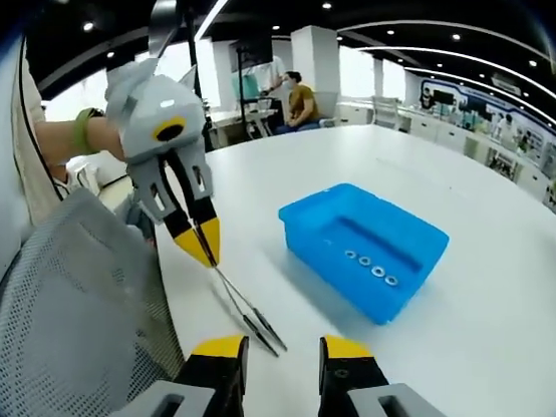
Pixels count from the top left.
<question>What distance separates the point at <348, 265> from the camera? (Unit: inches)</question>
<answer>about 6.5in</answer>
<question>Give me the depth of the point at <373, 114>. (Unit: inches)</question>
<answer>about 103.5in</answer>
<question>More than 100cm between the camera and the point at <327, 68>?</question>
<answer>yes</answer>
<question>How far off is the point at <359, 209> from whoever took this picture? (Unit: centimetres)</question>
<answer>about 27.6cm</answer>
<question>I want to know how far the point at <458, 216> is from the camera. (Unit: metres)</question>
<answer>about 0.291m</answer>
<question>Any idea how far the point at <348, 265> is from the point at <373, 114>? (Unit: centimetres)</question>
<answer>about 313.6cm</answer>
